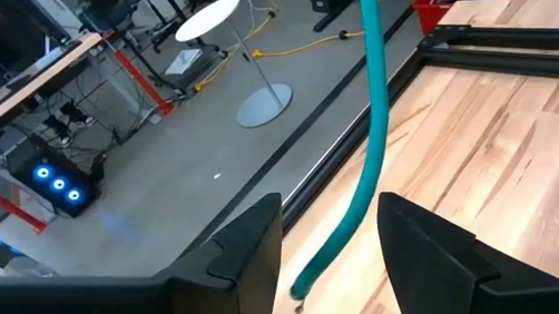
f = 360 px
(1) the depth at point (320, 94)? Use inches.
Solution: 84.4in.
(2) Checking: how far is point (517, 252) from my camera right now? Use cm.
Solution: 32.4cm.
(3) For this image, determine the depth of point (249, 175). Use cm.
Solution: 191.7cm.
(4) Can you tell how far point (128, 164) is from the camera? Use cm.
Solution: 265.6cm.
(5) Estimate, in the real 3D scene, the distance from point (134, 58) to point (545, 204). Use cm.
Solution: 353.8cm.
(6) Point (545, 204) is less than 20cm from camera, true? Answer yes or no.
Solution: No.
